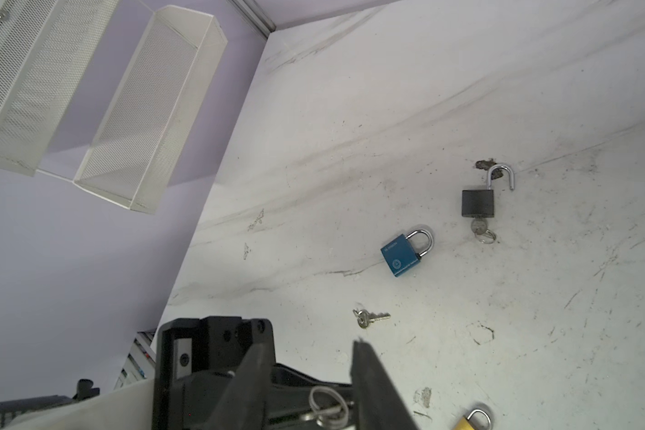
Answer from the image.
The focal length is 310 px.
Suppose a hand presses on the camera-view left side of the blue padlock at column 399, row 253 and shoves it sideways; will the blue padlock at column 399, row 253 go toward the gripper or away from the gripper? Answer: away from the gripper
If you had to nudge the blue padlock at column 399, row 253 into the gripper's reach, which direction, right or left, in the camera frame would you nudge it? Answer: left
